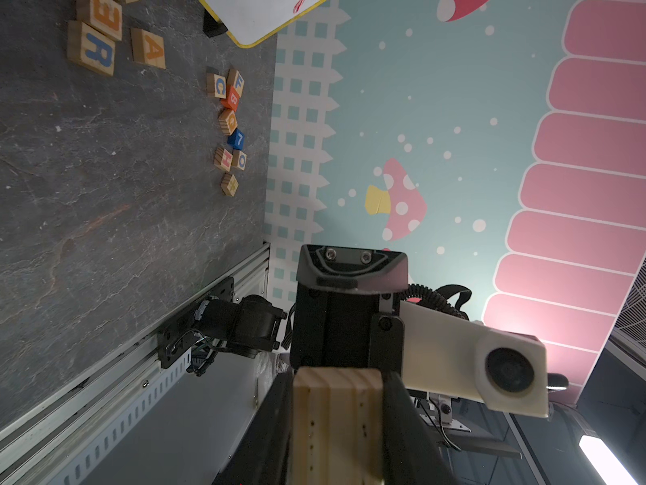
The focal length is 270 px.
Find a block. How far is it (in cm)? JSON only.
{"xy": [91, 47], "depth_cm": 23.8}
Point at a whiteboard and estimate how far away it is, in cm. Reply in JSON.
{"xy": [252, 19], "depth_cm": 41.1}
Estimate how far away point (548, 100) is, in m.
0.601
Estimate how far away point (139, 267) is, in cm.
34.7
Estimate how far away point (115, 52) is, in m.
0.272
